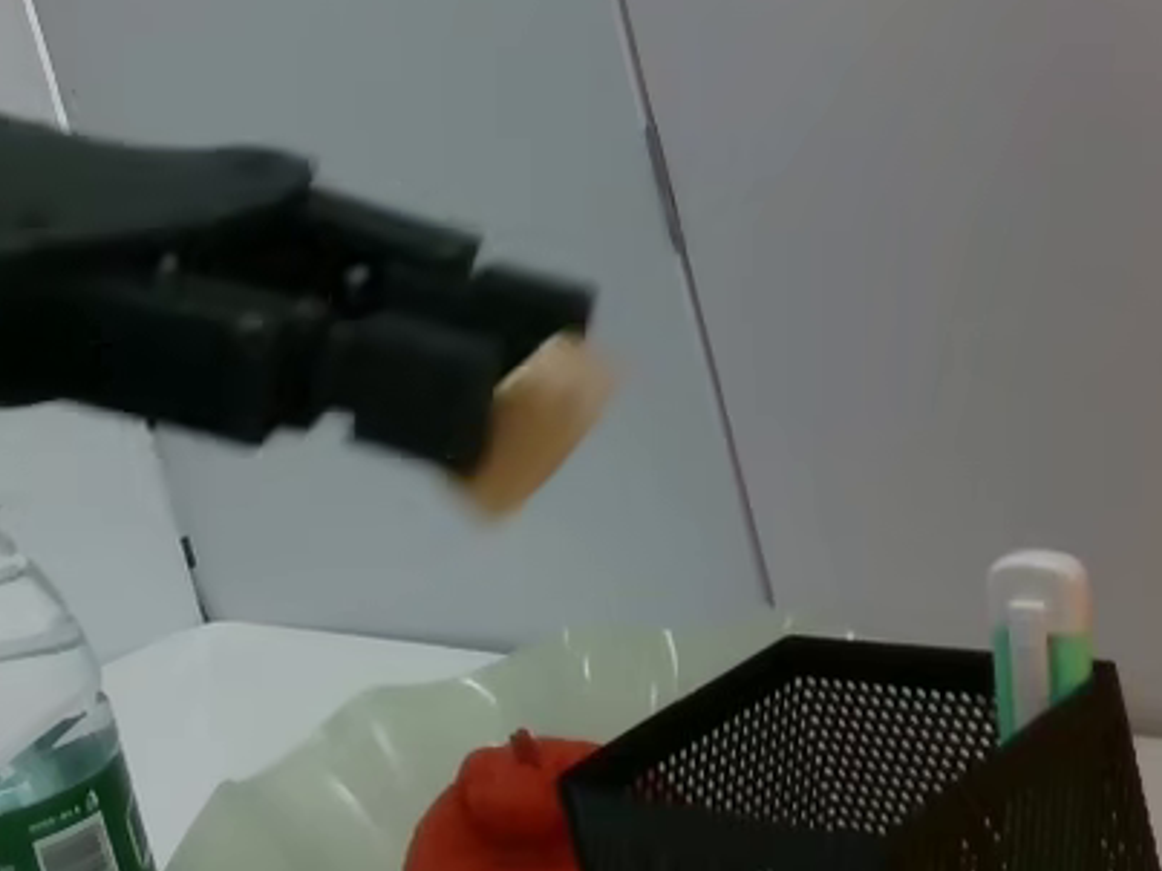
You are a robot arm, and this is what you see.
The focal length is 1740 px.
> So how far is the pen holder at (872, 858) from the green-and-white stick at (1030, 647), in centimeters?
About 5.8 centimeters
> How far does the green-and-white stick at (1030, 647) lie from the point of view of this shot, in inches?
About 11.9 inches
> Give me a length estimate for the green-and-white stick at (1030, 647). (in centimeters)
About 2.7 centimeters
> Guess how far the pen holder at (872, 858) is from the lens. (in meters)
About 0.267 meters
